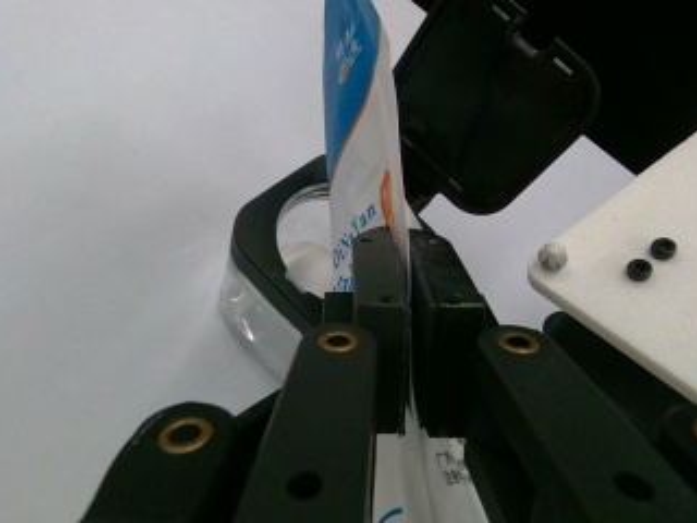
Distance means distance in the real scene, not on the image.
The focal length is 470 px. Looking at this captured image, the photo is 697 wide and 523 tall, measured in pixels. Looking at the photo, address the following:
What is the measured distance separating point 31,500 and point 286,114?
0.829 ft

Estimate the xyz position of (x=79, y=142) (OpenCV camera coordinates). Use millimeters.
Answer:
(-151, -67, 266)

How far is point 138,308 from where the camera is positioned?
234 millimetres

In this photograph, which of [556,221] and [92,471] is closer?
[92,471]

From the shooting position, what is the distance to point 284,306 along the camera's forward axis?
0.583 feet

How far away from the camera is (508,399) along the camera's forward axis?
6.2cm

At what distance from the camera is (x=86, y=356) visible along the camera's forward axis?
21.7 cm

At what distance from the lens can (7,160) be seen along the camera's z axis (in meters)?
0.248

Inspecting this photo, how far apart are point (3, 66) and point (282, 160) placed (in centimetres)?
16.8

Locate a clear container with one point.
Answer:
(264,234)

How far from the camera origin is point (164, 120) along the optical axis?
0.290 metres

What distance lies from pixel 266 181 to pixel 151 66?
0.362 feet

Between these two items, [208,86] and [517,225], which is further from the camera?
[517,225]

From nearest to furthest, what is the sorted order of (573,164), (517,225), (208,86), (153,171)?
(153,171), (208,86), (517,225), (573,164)

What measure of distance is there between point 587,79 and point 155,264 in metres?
0.212

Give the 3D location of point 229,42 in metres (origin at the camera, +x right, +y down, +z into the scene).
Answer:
(-0.085, -0.157, 0.337)

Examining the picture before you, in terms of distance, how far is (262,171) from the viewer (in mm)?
295

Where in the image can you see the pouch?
(358, 140)

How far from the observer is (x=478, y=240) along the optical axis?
0.325 m
